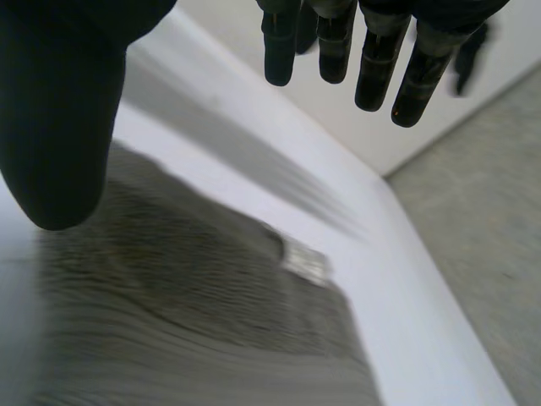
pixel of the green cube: Can't see any green cube
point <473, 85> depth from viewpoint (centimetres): 71.9
